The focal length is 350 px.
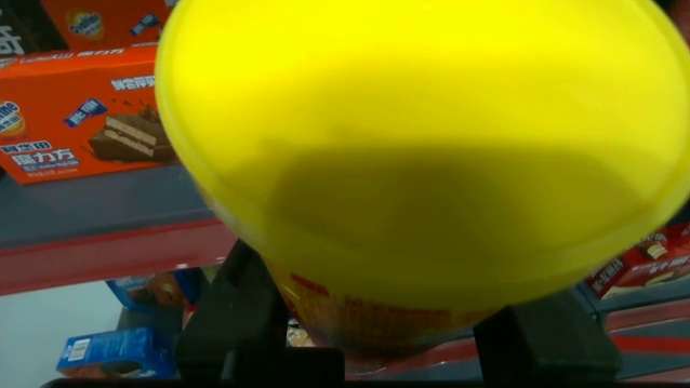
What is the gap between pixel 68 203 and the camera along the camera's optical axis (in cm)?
28.9

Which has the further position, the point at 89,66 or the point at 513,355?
the point at 89,66

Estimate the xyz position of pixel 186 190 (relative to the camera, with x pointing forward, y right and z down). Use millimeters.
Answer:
(295, -133, -2)

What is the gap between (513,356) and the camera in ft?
0.27

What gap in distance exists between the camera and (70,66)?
0.25 metres

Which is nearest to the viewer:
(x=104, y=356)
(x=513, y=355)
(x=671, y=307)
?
(x=513, y=355)

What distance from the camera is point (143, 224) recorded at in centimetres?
27.5

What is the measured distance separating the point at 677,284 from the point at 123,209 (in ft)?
2.96

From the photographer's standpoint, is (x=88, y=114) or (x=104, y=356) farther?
(x=104, y=356)

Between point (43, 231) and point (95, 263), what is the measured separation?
0.159 feet

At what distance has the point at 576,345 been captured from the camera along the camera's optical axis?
0.255 ft

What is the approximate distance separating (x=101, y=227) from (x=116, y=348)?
33.4 cm

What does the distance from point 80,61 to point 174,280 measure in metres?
0.39

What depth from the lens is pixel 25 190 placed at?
11.77 inches

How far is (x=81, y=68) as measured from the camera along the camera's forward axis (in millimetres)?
249

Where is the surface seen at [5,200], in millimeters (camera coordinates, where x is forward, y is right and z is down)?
(292, -285, 5)

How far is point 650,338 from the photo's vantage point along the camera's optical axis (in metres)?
0.66

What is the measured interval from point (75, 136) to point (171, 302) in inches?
15.45

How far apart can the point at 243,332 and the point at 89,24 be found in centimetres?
44.7

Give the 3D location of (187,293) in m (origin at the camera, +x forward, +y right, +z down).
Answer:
(0.558, -0.252, 0.160)

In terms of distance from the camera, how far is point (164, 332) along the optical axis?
57.2 cm

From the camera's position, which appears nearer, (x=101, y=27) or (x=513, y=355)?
(x=513, y=355)

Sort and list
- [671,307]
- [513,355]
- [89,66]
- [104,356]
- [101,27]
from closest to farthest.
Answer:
[513,355], [89,66], [101,27], [104,356], [671,307]
